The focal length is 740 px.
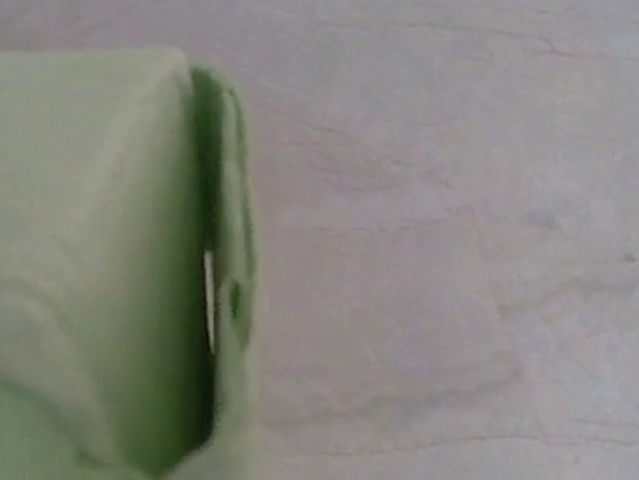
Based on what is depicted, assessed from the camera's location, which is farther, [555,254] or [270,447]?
[555,254]

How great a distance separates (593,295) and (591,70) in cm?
7.8

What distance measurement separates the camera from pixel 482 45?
272 mm

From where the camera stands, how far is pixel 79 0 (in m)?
0.25

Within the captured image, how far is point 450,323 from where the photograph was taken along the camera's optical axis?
26.0 cm

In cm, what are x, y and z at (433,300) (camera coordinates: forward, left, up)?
(25.9, -3.8, -2.1)

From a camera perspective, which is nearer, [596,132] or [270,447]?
[270,447]

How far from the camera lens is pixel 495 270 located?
26.5cm

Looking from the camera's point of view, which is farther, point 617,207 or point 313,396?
point 617,207

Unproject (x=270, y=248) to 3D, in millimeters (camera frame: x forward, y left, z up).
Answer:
(250, 17, -3)

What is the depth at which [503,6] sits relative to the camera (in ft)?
0.90

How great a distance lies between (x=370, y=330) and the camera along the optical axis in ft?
0.83

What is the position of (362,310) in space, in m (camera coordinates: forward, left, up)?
(0.254, -0.014, -0.024)

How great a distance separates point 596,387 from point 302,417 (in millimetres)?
103

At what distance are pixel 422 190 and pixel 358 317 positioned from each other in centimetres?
4.9

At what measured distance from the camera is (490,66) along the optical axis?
272mm

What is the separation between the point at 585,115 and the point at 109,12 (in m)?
0.17

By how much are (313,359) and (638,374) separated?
0.11m

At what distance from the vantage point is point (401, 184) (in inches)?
10.29

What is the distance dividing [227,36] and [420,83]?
0.07 m

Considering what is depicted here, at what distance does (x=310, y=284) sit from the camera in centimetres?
25.2
